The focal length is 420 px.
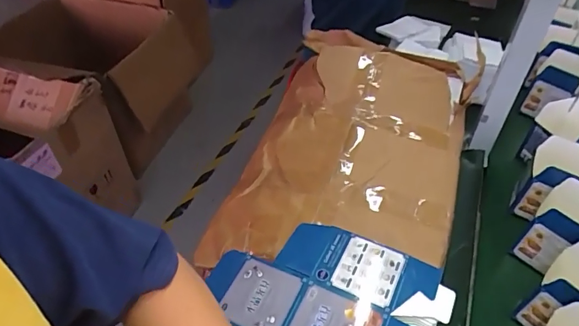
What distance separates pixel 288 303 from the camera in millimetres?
445

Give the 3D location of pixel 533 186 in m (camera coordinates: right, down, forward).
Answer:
(0.385, 0.037, 0.662)

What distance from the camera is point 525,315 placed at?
573mm

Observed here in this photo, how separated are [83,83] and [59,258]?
104.6 cm

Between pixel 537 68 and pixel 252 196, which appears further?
pixel 537 68

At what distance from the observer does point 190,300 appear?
347mm

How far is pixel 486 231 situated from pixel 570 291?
0.795 feet

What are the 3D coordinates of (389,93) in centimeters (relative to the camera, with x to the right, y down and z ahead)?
(18.0, -12.4, 75.1)

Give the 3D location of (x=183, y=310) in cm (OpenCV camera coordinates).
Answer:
(-8.5, 11.9, 33.9)

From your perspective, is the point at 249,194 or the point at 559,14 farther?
the point at 559,14

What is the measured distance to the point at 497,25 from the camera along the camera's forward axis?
1109 mm

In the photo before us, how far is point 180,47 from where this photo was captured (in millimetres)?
1778

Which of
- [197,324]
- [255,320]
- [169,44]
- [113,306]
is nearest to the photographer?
[113,306]

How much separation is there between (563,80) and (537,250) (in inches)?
14.77

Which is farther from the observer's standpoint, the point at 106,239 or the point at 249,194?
the point at 249,194

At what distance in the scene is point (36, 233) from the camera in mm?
252

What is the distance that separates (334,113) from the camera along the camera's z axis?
2.432ft

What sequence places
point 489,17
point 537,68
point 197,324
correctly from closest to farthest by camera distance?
1. point 197,324
2. point 537,68
3. point 489,17

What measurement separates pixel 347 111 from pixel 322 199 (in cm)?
20.1

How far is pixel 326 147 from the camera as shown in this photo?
2.215ft

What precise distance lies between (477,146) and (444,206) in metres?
0.258

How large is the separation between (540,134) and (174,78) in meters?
1.515

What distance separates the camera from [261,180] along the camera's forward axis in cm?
65.6
